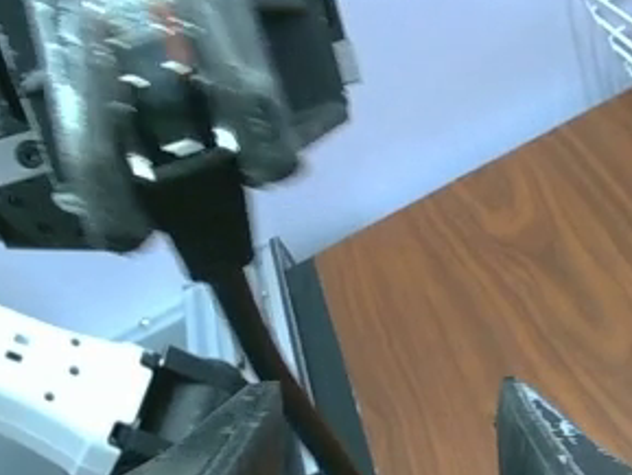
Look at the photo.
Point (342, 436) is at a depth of 0.582m.
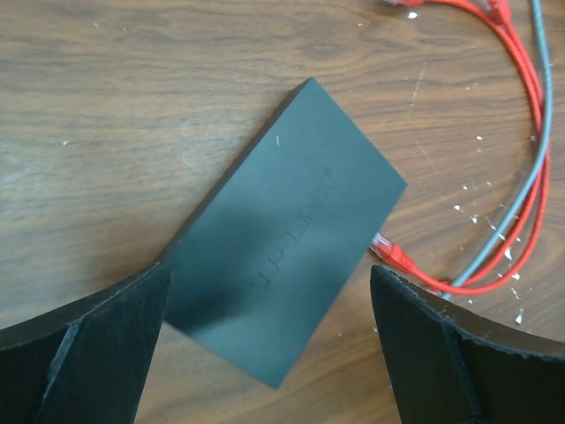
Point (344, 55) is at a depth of 0.241m.
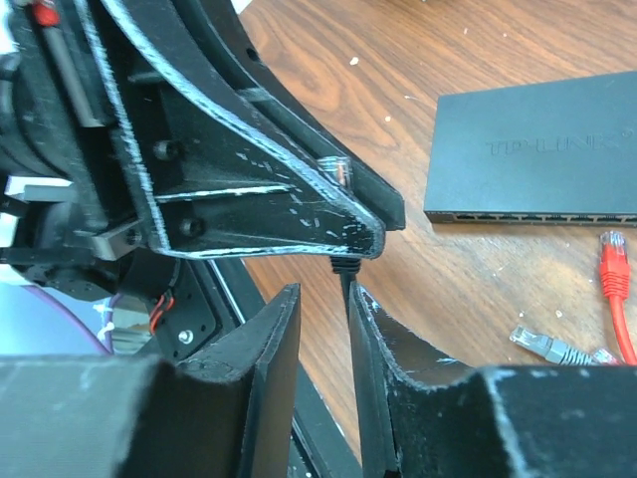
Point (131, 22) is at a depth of 0.106m.
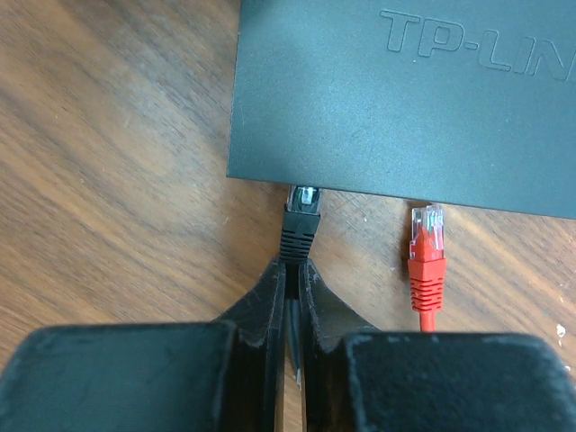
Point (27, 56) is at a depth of 0.120m.
